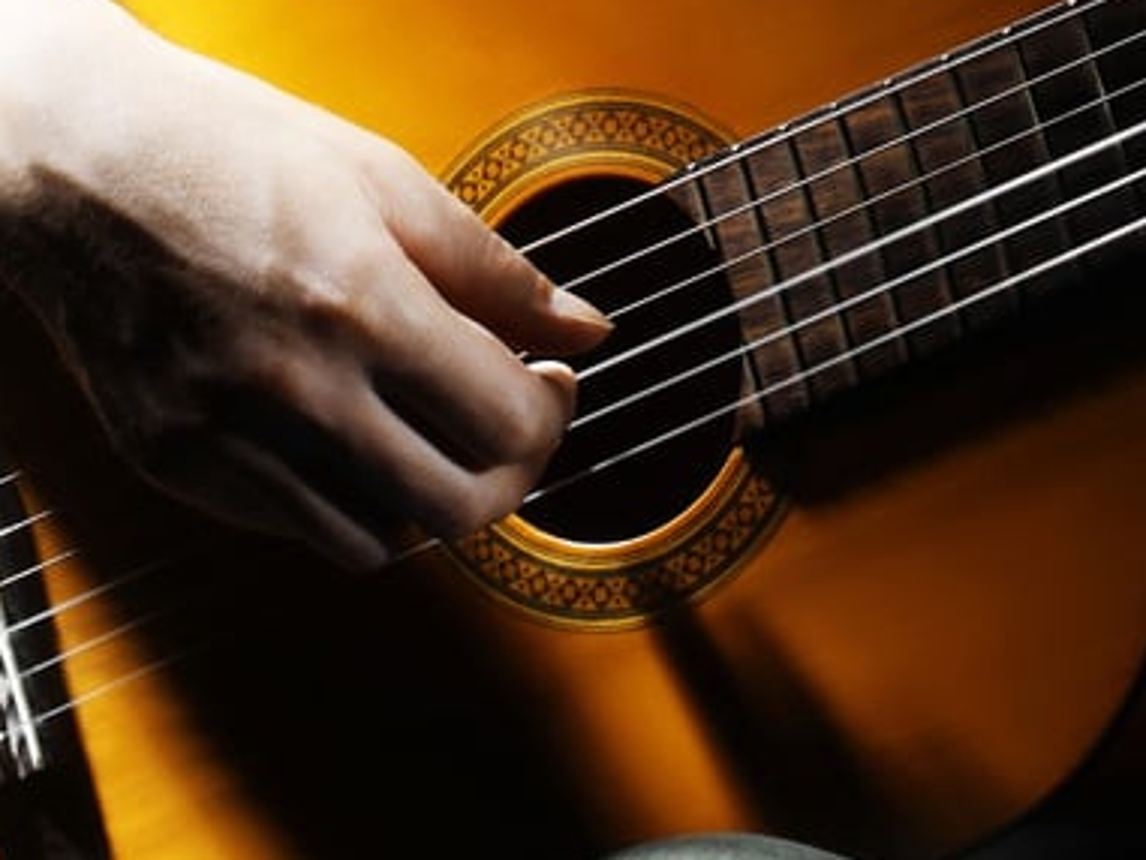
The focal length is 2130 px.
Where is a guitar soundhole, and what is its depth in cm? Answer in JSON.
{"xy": [639, 362], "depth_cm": 51.5}
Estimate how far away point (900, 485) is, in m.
0.469
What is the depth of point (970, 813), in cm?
46.9
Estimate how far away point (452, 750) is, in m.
0.498
